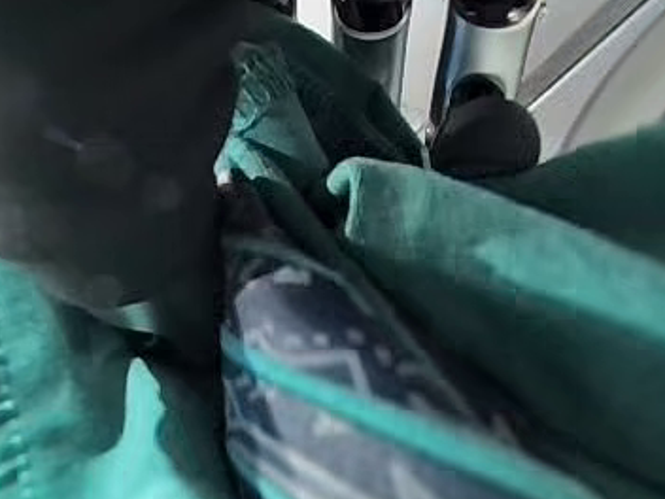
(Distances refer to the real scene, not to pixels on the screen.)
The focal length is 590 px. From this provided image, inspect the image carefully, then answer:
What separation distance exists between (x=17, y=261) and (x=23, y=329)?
13 mm

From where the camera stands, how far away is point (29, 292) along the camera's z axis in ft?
0.267

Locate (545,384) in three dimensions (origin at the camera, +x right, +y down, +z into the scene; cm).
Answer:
(2.6, 1.7, 7.3)

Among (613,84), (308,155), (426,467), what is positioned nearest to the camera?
(426,467)

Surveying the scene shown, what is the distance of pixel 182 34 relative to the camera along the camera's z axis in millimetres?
63

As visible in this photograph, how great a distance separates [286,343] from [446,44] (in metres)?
0.082

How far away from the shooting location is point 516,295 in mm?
72

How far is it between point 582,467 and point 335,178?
0.047 m

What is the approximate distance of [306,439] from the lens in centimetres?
6.2

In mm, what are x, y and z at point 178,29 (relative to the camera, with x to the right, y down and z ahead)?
(-16, -23, 63)

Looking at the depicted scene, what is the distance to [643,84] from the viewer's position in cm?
29.8

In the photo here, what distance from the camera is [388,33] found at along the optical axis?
0.117m

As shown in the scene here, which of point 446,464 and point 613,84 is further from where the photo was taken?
point 613,84

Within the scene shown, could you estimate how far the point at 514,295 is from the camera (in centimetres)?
7.2

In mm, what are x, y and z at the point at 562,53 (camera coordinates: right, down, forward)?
(110, -93, 300)

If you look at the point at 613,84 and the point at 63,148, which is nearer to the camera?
the point at 63,148

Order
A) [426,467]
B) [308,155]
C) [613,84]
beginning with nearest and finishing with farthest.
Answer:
[426,467], [308,155], [613,84]

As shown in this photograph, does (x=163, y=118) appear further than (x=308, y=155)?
No

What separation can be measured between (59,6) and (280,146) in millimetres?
57

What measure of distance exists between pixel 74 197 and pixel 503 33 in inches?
3.43

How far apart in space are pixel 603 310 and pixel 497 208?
0.017m

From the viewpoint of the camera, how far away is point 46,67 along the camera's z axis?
0.181ft

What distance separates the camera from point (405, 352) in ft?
0.219
